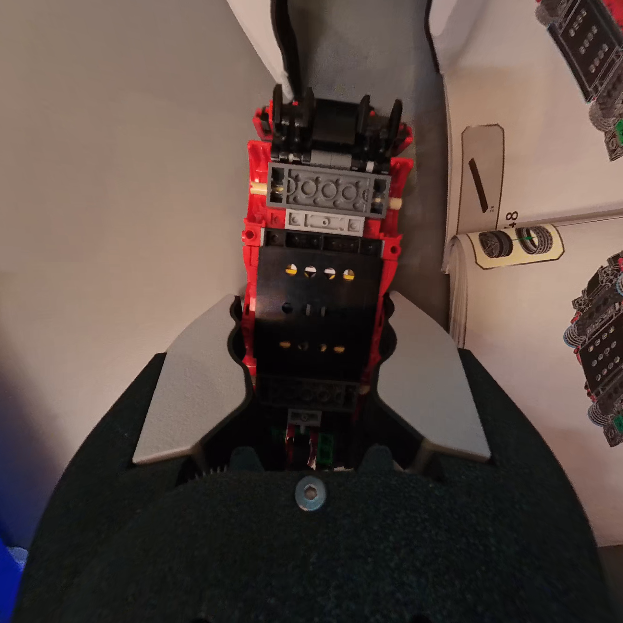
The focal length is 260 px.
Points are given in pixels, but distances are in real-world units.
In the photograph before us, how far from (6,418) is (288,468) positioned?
0.17m

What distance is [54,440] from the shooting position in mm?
153

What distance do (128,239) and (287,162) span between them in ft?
0.33

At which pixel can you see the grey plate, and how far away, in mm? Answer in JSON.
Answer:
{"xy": [328, 193], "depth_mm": 105}

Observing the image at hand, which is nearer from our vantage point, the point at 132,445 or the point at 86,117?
the point at 132,445

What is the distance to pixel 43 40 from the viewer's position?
133 millimetres

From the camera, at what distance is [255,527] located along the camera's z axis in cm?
4.5

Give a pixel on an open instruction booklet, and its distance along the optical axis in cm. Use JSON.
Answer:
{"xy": [539, 168], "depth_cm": 13.2}

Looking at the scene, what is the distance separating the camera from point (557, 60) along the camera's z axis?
12.8cm

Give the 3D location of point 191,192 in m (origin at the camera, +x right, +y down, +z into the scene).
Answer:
(-0.065, -0.065, 0.142)

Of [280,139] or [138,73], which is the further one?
[138,73]

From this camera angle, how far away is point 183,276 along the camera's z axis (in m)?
0.15

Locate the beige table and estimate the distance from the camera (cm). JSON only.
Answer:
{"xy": [118, 168], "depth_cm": 14.0}

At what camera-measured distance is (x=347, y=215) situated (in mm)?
105

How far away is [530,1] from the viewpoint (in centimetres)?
12.9

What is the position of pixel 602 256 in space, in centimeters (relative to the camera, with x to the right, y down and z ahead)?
(13.8, -2.6, 12.4)

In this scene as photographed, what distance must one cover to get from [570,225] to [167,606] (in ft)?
0.63

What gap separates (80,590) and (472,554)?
6.1 cm

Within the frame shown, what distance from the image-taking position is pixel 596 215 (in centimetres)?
13.7
